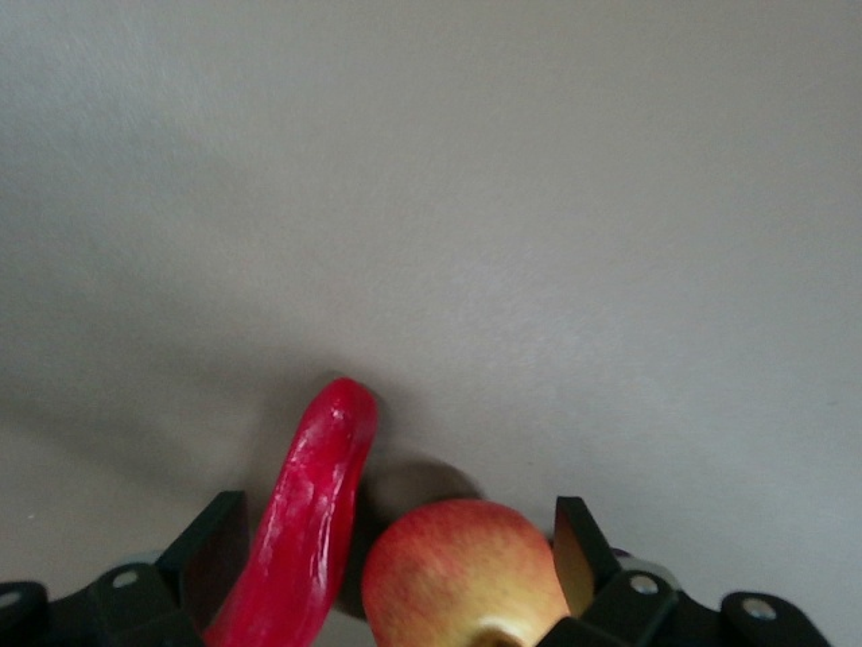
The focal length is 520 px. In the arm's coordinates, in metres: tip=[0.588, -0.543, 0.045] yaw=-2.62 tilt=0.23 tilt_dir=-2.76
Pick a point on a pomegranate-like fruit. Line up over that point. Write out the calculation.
Pomegranate-like fruit: pixel (458, 572)
Going straight down, the gripper lands at: (382, 466)
Gap right in the picture ~ 0.018 m
Gap up in the picture ~ -0.019 m
Picture right, in the arm's axes = (cos(yaw), sin(yaw)) = (cos(-2.62), sin(-2.62)) = (-0.867, -0.498)
Picture up, in the arm's axes = (-sin(yaw), cos(yaw)) = (0.498, -0.867)
Move = gap right * picture right + gap up * picture up = 0.018 * (-0.867, -0.498) + (-0.019) * (0.498, -0.867) = (-0.025, 0.008) m
New position = tip + move = (0.588, -0.543) + (-0.025, 0.008) = (0.563, -0.535) m
Length of the move = sqrt((-0.025)**2 + 0.008**2) = 0.026 m
Lined up before the move (within 0.02 m)? 0.026 >= 0.02, so no
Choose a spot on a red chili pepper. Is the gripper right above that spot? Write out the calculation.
Red chili pepper: pixel (302, 519)
Going straight down, the gripper lands at: (382, 466)
Gap right in the picture ~ -0.031 m
Gap up in the picture ~ -0.004 m
Picture right, in the arm's axes = (cos(yaw), sin(yaw)) = (cos(-2.62), sin(-2.62)) = (-0.867, -0.498)
Picture up, in the arm's axes = (-sin(yaw), cos(yaw)) = (0.498, -0.867)
Move = gap right * picture right + gap up * picture up = -0.031 * (-0.867, -0.498) + (-0.004) * (0.498, -0.867) = (0.025, 0.019) m
New position = tip + move = (0.588, -0.543) + (0.025, 0.019) = (0.613, -0.524) m
Length of the move = sqrt(0.025**2 + 0.019**2) = 0.031 m
Lined up (within 0.02 m)? 0.031 >= 0.02, so no
